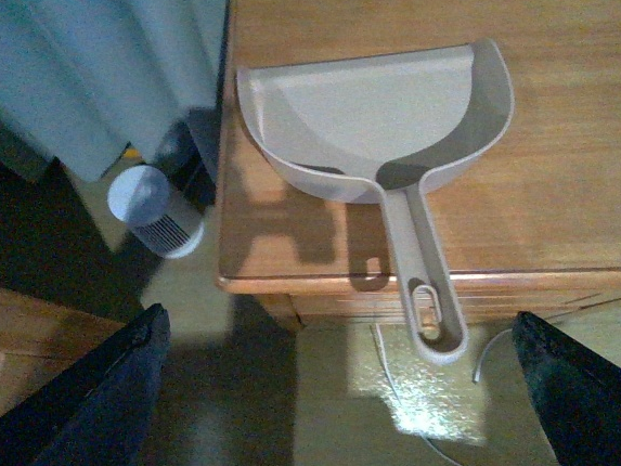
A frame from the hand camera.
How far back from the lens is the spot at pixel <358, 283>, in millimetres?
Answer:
Relative to the camera, the spot at pixel <358, 283> sits at a depth of 346 mm.
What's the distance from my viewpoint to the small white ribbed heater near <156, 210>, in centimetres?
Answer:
The small white ribbed heater near <156, 210> sits 72.0 cm from the camera.
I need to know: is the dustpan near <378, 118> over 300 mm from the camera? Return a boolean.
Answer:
true
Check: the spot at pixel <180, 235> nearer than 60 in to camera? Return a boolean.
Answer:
true
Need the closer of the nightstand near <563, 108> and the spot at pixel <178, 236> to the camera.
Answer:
Between the nightstand near <563, 108> and the spot at pixel <178, 236>, the one closer to the camera is the nightstand near <563, 108>.
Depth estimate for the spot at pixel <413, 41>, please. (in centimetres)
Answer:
The camera is separated from the spot at pixel <413, 41> by 42.8 cm.
